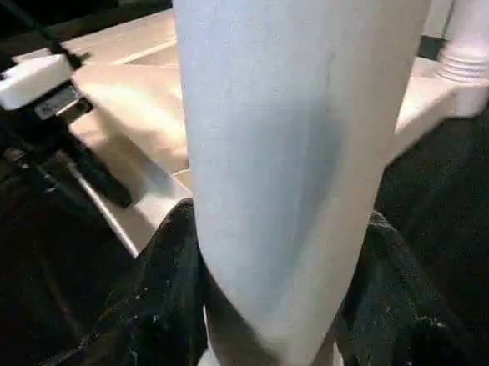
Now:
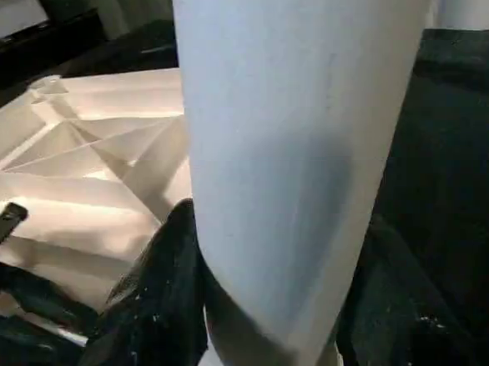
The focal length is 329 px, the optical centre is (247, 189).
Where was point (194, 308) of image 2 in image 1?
on the gripper
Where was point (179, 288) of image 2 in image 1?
on the gripper
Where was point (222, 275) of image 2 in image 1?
on the gripper
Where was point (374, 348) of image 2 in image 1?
on the gripper
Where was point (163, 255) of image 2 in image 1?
on the gripper
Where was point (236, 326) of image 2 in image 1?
on the gripper
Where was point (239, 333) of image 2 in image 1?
on the gripper
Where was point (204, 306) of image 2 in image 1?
on the gripper
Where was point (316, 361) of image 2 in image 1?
on the gripper
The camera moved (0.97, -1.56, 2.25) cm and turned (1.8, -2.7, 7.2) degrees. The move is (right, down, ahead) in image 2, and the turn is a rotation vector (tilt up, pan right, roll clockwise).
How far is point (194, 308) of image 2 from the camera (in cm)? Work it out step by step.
In image 1: it moves with the camera, so can't triangulate
Estimated depth ≈ 7.0 cm
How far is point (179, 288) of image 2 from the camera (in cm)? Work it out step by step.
In image 1: it moves with the camera, so can't triangulate
Estimated depth ≈ 6.3 cm
